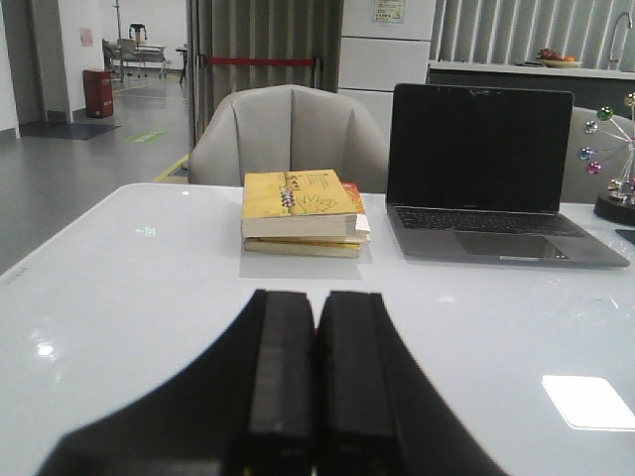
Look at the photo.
Input: Where along the depth axis is the point at x=530, y=201, counting from the camera?
(A) 165.5 centimeters
(B) 84.3 centimeters
(C) 324.9 centimeters
(D) 43.0 centimeters
Output: B
Input: i need the depth for the point at x=122, y=359
(A) 42.4 centimeters
(B) 64.3 centimeters
Output: A
Input: Hey, which is nearer the camera, the point at x=313, y=217 or the point at x=616, y=443?
(A) the point at x=616, y=443
(B) the point at x=313, y=217
Output: A
Input: How much further from the lens than the point at x=484, y=388 is the point at x=394, y=225?
(A) 71.7 centimeters
(B) 33.2 centimeters
Output: B
